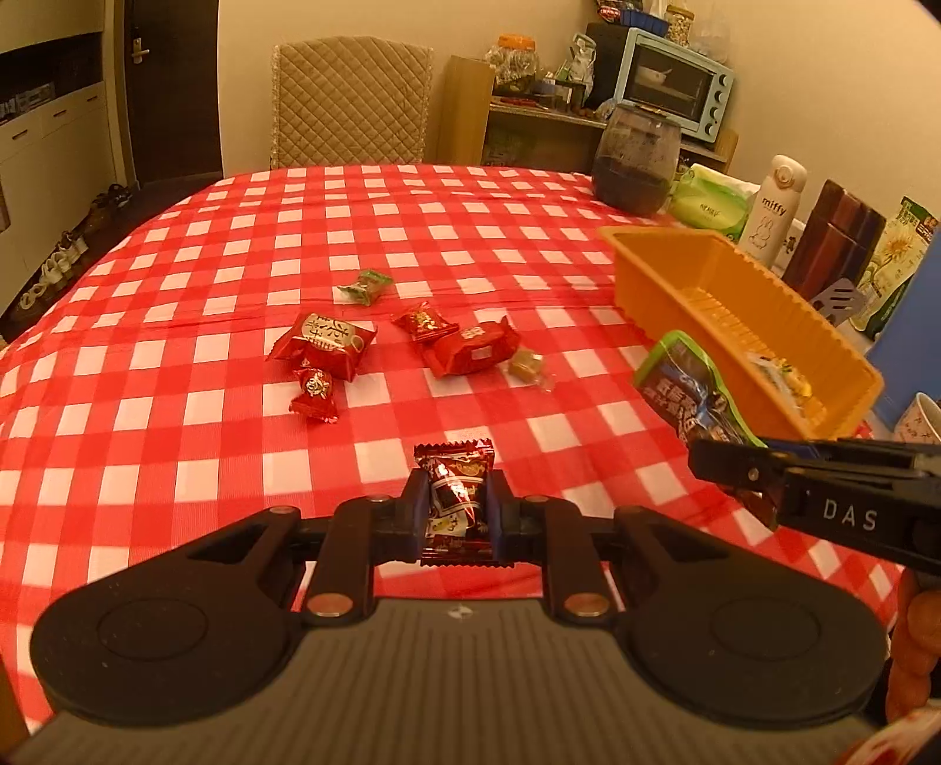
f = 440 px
Would moving the gripper rightward in the image take it from the white bottle at [779, 195] toward the small red candy at [488, 343]? Answer: No
Passing an item from the spot of the small red candy at [488, 343] to the spot of the white bottle at [779, 195], which image direction does it move: right or left? Answer: Right
Sliding a ruler held flat across the picture from its bottom edge upward, which of the white bottle at [779, 195] or the small red candy at [488, 343] does the ruler reach first? Answer: The small red candy
In 'the small red candy at [488, 343] is ___ the camera than the white bottle at [779, 195]', which phrase, closer to or farther from, would make the sentence right? Answer: Closer to
